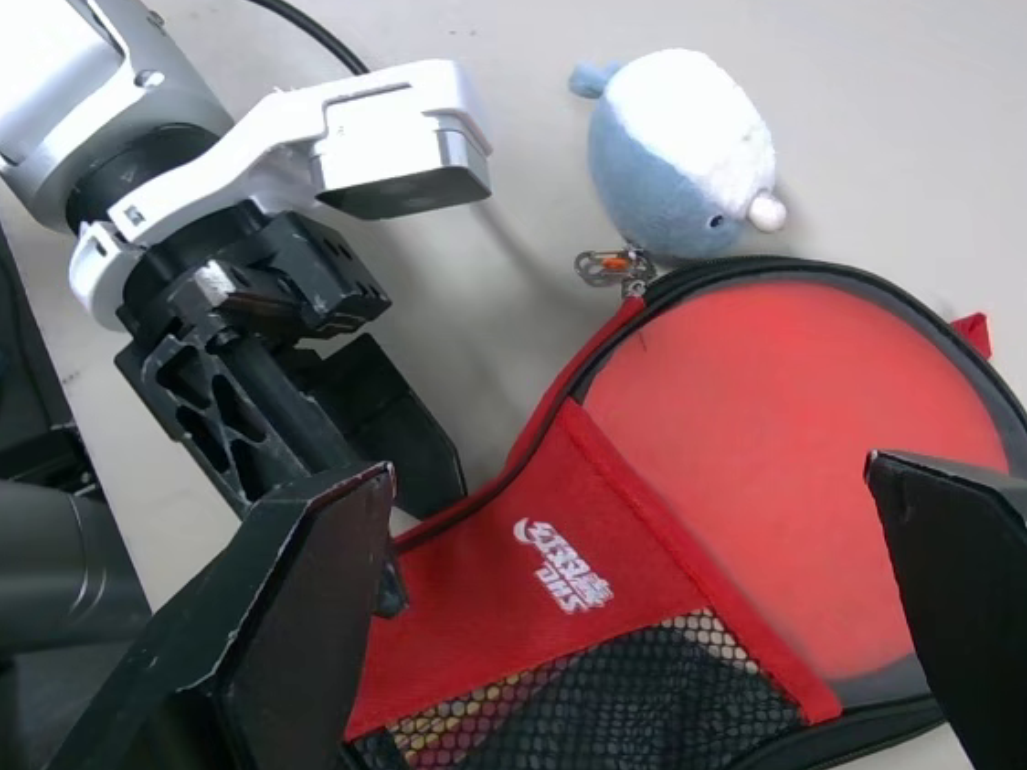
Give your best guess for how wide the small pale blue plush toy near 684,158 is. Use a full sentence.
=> The small pale blue plush toy near 684,158 is roughly 2.9 in across.
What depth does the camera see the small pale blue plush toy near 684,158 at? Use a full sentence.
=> In this image, the depth of the small pale blue plush toy near 684,158 is roughly 10.9 in.
